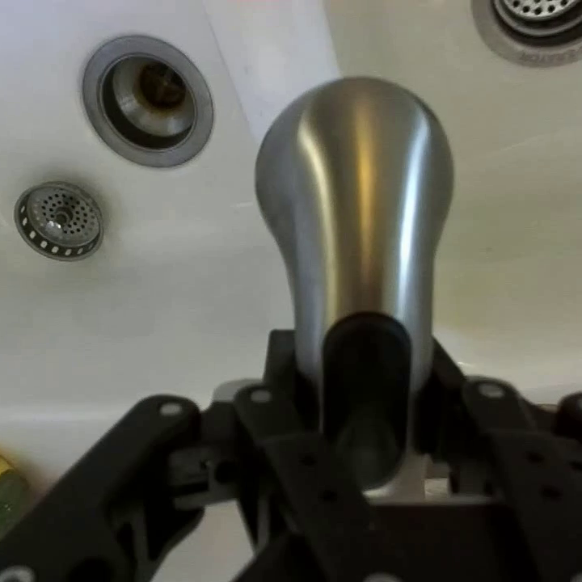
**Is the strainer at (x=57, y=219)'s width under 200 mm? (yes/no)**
yes

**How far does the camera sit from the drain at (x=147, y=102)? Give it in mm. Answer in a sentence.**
The drain at (x=147, y=102) sits 497 mm from the camera.

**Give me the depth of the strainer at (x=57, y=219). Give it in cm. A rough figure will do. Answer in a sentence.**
The depth of the strainer at (x=57, y=219) is 57 cm.

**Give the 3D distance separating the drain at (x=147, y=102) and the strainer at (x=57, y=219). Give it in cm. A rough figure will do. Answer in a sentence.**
Taking depth into account, the drain at (x=147, y=102) and the strainer at (x=57, y=219) are 15 cm apart.

